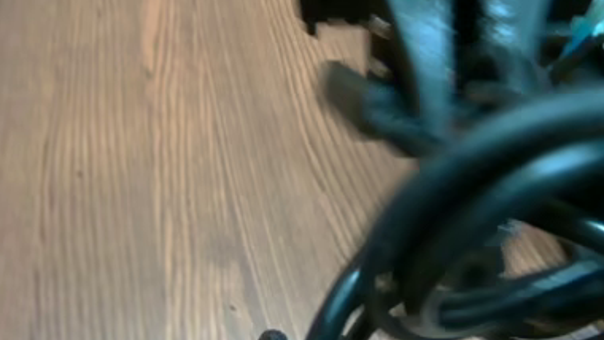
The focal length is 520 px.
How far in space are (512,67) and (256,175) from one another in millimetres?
431

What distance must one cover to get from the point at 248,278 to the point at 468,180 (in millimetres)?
420

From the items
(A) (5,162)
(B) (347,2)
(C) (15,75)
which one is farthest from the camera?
(C) (15,75)

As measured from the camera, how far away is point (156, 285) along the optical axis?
48.0 centimetres

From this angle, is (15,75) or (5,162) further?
(15,75)

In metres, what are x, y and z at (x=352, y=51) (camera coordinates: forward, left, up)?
(0.648, -0.063, 0.148)

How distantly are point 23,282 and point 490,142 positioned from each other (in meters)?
0.520

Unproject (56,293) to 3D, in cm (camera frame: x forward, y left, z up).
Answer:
(48.2, 22.7, -11.4)

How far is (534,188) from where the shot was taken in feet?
0.242

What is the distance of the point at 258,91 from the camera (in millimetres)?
618

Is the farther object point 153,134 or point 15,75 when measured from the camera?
point 15,75

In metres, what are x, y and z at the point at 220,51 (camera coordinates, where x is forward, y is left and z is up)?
(0.665, 0.104, 0.151)

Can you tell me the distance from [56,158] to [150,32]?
0.218 m

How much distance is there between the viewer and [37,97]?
0.639 m

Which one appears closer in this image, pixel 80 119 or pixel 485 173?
pixel 485 173

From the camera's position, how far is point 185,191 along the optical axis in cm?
54.0

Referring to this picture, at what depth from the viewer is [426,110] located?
130mm

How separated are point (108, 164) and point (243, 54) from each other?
0.705ft

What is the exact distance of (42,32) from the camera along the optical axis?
715 mm

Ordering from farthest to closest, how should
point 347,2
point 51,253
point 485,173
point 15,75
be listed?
point 15,75 > point 51,253 > point 347,2 > point 485,173

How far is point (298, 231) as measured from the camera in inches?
19.78

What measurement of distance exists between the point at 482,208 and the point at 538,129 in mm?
14

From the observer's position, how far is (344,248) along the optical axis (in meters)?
0.488
